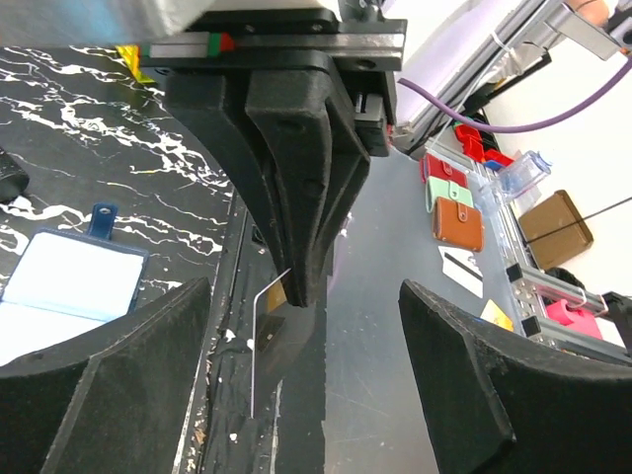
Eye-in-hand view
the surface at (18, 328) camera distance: 31 cm
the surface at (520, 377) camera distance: 6 cm
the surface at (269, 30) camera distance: 11 cm
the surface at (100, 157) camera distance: 44 cm
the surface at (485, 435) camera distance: 8 cm
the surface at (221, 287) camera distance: 43 cm
